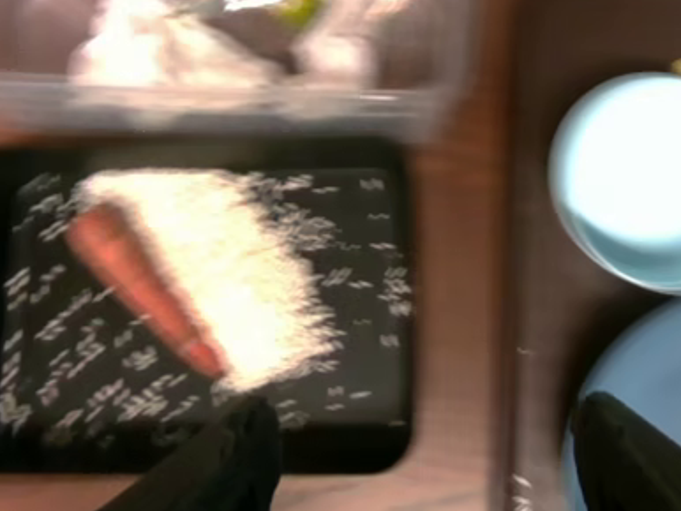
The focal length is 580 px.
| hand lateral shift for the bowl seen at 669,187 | 16 cm to the right |
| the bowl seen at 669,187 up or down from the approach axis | down |
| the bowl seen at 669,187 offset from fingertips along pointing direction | 26 cm |
